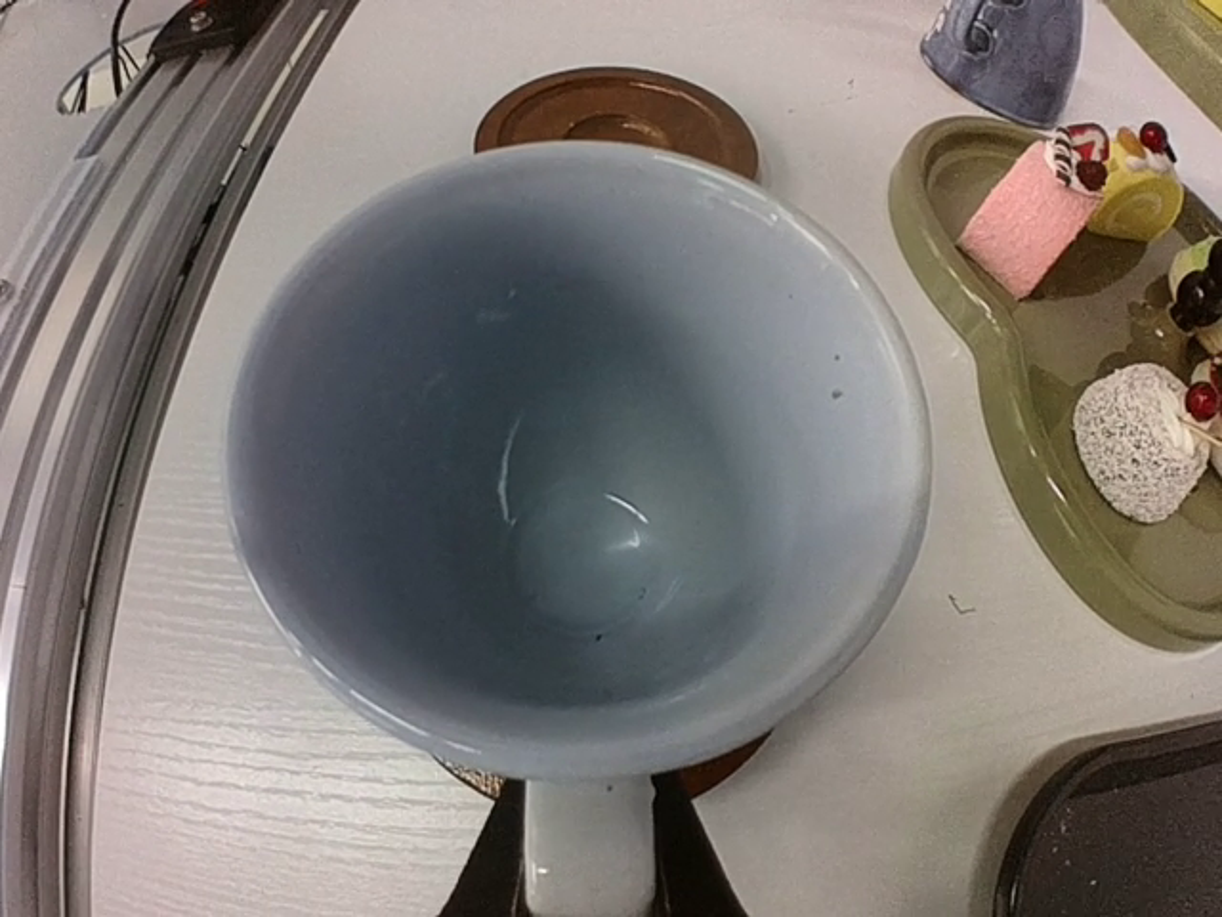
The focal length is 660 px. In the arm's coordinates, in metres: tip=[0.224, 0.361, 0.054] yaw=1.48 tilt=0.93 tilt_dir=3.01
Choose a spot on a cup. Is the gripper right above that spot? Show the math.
Cup: at (573, 440)
Going straight down, the gripper lands at: (593, 794)
Gap right in the image ≈ -0.003 m
Gap up in the image ≈ 0.062 m
Image right, in the arm's axes = (cos(yaw), sin(yaw)) = (cos(1.48), sin(1.48)) = (0.091, 0.996)
Image up, in the arm's axes = (-sin(yaw), cos(yaw)) = (-0.996, 0.091)
Move = gap right * image right + gap up * image up = -0.003 * (0.091, 0.996) + 0.062 * (-0.996, 0.091) = (-0.062, 0.003) m
New position = tip + move = (0.224, 0.361) + (-0.062, 0.003) = (0.162, 0.364) m
Length of the move = sqrt((-0.062)^2 + 0.003^2) = 0.062 m
Lined up (within 0.02 m)? 0.062 >= 0.02, so no
